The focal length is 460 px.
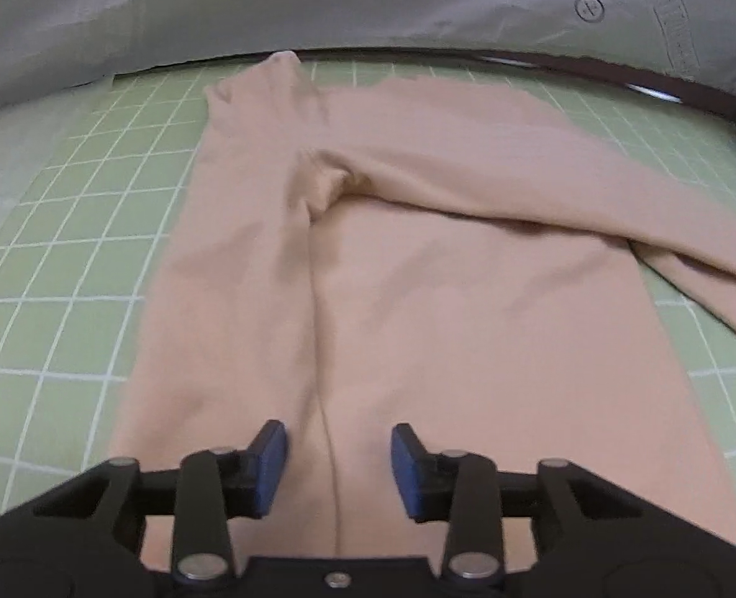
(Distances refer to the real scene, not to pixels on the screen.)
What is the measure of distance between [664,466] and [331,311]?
0.549ft

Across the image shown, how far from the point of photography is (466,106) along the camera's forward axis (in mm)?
358

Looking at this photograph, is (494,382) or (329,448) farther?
(494,382)

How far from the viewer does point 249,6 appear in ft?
1.21

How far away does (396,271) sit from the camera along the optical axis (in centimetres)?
21.8

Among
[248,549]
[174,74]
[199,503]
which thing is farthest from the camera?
[174,74]

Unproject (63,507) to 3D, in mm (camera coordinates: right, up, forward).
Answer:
(-57, -39, 65)

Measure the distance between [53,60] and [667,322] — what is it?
59.8 cm

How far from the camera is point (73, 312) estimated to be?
0.669 feet

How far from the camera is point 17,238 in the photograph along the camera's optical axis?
0.24 metres

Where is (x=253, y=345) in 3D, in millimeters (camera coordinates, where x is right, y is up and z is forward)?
(-47, -19, 185)

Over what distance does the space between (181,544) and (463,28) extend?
0.46m

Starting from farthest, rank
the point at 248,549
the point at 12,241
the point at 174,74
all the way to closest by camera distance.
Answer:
the point at 174,74
the point at 12,241
the point at 248,549

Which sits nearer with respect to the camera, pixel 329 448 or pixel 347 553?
pixel 347 553

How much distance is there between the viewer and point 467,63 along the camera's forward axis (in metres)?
0.44

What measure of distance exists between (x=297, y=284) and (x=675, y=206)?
0.931 feet

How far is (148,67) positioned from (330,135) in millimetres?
292

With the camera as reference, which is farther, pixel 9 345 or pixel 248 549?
pixel 9 345

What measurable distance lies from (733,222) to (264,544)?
1.333ft

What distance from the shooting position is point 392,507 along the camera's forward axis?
150 millimetres

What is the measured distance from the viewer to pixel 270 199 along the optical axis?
0.719 feet

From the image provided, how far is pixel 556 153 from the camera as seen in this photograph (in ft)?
0.97

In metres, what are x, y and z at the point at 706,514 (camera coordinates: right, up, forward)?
(0.153, -0.093, 0.146)
